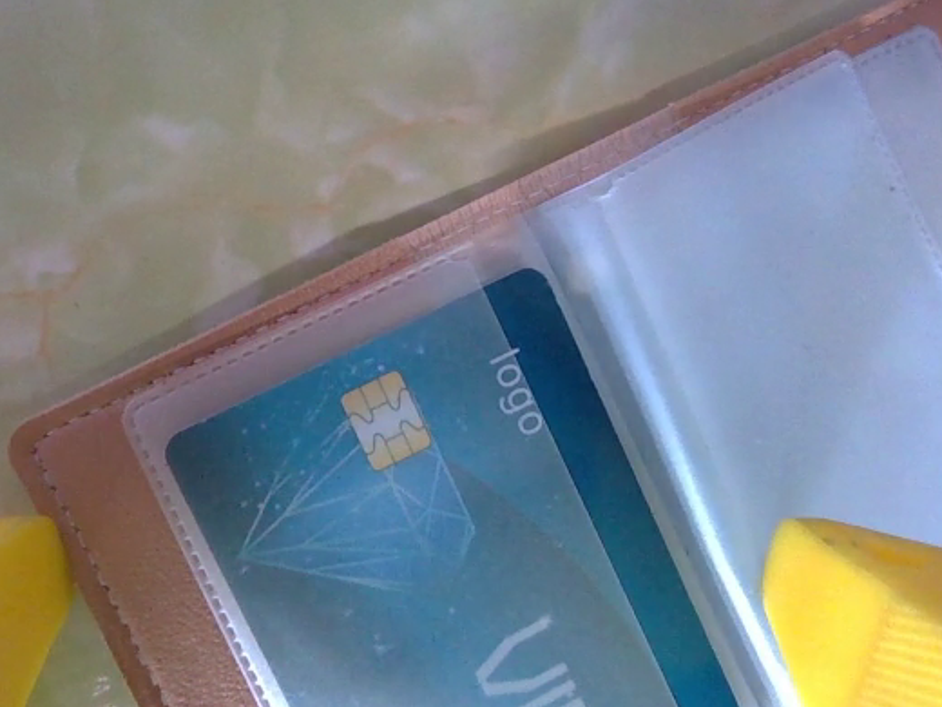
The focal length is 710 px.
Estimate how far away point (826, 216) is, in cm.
10.6
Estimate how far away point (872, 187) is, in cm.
10.8
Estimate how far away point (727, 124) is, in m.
0.10
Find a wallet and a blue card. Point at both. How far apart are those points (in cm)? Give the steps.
Wallet: at (484, 475), depth: about 9.5 cm
Blue card: at (399, 508), depth: about 9.3 cm
Gap in the image plane: about 1.2 cm
Depth gap = 9.5 - 9.3 = 0.2 cm
Distance = sqrt(gap in the image plane^2 + depth gap^2) = sqrt(1.2^2 + 0.2^2) = 1.2 cm
